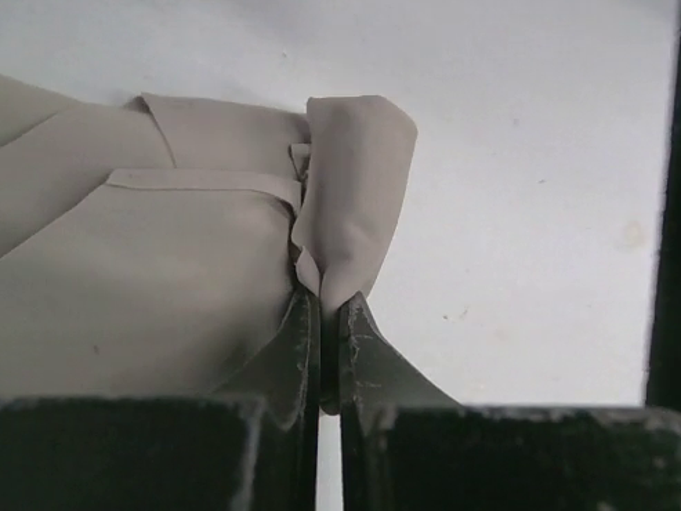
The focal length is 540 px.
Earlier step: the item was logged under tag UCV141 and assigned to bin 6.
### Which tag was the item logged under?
The item was logged under tag UCV141.

### Estimate how far from the lens the spot at <533, 111> is. [millimeters]
204 millimetres

### I want to know how far the point seen at <140, 263> is from the camera. [millimeters]
133 millimetres

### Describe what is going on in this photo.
Two dark gripper jaws are pinching a fold of plain beige-grey fabric. The fabric lies on a white surface, with more of it spread out to the left. A dark strip runs along the right edge of the view.

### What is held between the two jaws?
A fold of the beige-grey fabric is held between the jaws.

### Compute the depth of the spot at <329, 65> in camera coordinates. [millimeters]
167 millimetres

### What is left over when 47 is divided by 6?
The remainder is 5.

### Is it the case that the spot at <26, 87> is closer to the camera than the spot at <616, 343>?
yes

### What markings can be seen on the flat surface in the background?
A few small specks and a faint stain

